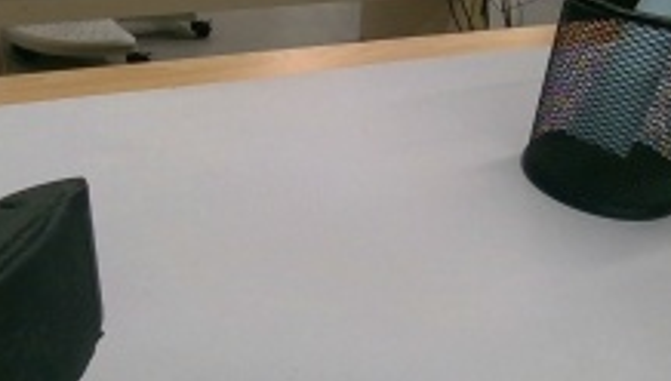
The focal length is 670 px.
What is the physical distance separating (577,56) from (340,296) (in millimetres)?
155

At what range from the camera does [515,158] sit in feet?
1.185

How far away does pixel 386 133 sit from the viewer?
0.377 m

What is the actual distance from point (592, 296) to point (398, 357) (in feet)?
0.292

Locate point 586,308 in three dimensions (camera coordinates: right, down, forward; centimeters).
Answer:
(9.8, 4.6, 26.1)

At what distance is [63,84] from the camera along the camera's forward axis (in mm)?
448

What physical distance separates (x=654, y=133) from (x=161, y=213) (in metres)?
0.223

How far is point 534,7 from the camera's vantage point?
1.804 metres

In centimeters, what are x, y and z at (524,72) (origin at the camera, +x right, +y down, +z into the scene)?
(13.5, -8.5, 47.2)

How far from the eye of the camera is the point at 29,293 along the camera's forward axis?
0.075 metres

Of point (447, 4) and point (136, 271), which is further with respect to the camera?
point (447, 4)

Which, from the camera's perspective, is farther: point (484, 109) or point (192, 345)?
point (484, 109)

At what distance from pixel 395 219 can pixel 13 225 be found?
0.777ft

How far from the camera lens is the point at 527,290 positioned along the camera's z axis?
0.881 ft

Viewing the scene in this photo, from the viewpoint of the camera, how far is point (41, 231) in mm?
78

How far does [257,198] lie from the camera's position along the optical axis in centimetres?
31.2

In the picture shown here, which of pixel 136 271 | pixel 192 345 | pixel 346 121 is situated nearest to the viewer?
pixel 192 345

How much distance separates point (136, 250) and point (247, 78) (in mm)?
226

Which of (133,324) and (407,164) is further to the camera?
(407,164)

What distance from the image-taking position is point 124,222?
28.9 cm

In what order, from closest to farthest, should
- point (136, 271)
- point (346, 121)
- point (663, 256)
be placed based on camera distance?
point (136, 271) < point (663, 256) < point (346, 121)

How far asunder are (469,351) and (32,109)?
0.276 m

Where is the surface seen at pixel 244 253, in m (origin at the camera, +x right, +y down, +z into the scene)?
(-0.037, 0.026, 0.277)
